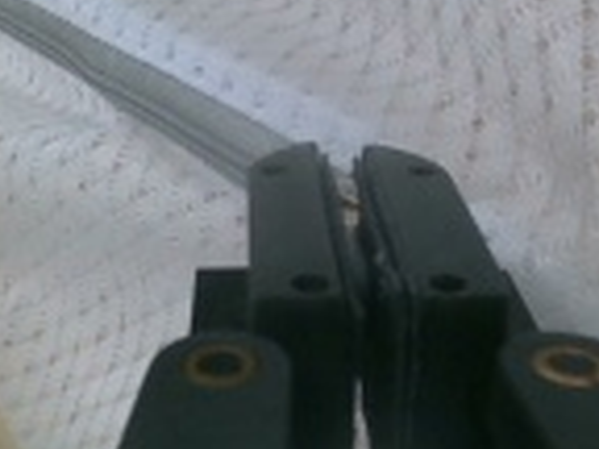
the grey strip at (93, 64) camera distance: 0.175 m
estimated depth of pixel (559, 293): 0.122 m
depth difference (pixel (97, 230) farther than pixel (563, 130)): 0.035 m
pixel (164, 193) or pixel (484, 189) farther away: Pixel (164, 193)
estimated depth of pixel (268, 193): 0.095 m
